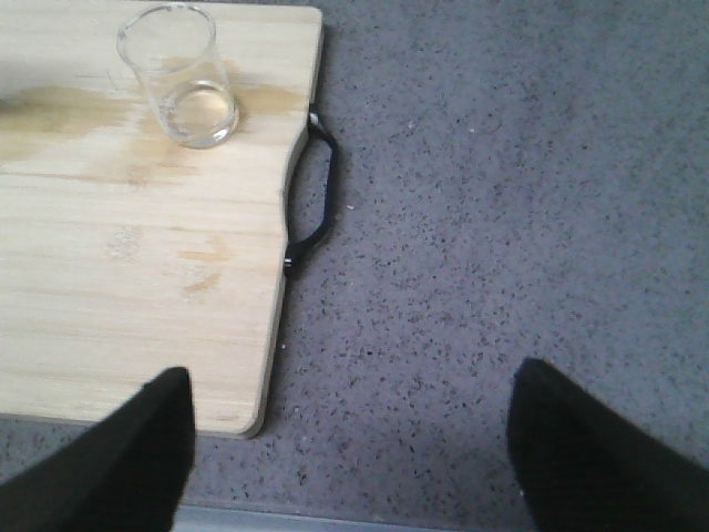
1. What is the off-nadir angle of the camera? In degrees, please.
27
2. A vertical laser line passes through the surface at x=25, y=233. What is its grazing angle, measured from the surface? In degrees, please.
89
